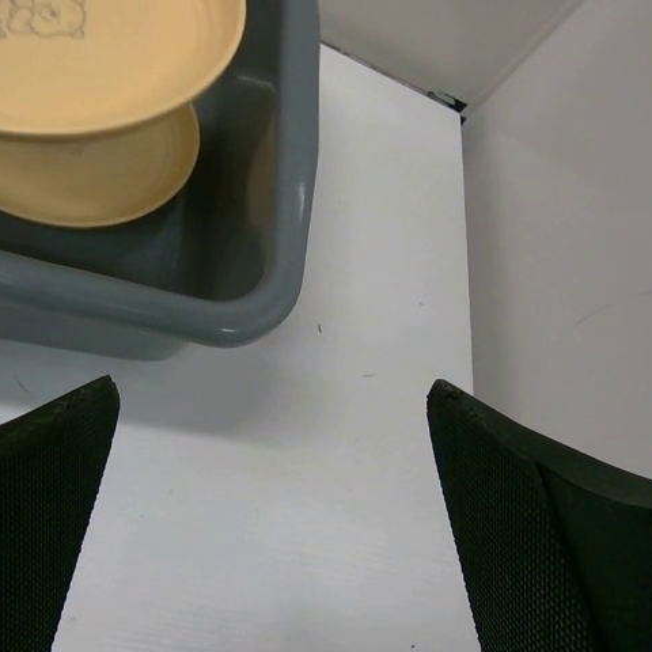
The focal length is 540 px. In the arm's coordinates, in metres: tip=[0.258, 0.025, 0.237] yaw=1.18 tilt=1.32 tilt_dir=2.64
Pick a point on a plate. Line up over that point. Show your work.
Plate: at (109, 179)
Going straight down, the gripper lands at: (145, 487)
Error right in the picture ≈ -0.055 m
Error up in the picture ≈ 0.211 m
Picture right, in the arm's axes = (cos(yaw), sin(yaw)) = (cos(1.18), sin(1.18)) = (0.381, 0.925)
Picture up, in the arm's axes = (-sin(yaw), cos(yaw)) = (-0.925, 0.381)
Move = error right × picture right + error up × picture up = -0.055 × (0.381, 0.925) + 0.211 × (-0.925, 0.381) = (-0.216, 0.030) m
New position = tip + move = (0.258, 0.025) + (-0.216, 0.030) = (0.042, 0.055) m
Length of the move = √((-0.216)² + 0.030²) = 0.218 m
Lined up already (within 0.02 m)? 0.218 ≥ 0.02, so no
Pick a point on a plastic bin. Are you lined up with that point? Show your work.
Plastic bin: at (205, 270)
Going straight down, the gripper lands at: (145, 487)
Error right in the picture ≈ 0.022 m
Error up in the picture ≈ 0.152 m
Picture right, in the arm's axes = (cos(yaw), sin(yaw)) = (cos(1.18), sin(1.18)) = (0.381, 0.925)
Picture up, in the arm's axes = (-sin(yaw), cos(yaw)) = (-0.925, 0.381)
Move = error right × picture right + error up × picture up = 0.022 × (0.381, 0.925) + 0.152 × (-0.925, 0.381) = (-0.132, 0.078) m
New position = tip + move = (0.258, 0.025) + (-0.132, 0.078) = (0.126, 0.103) m
Length of the move = √((-0.132)² + 0.078²) = 0.153 m
Lined up (within 0.02 m)? 0.153 ≥ 0.02, so no
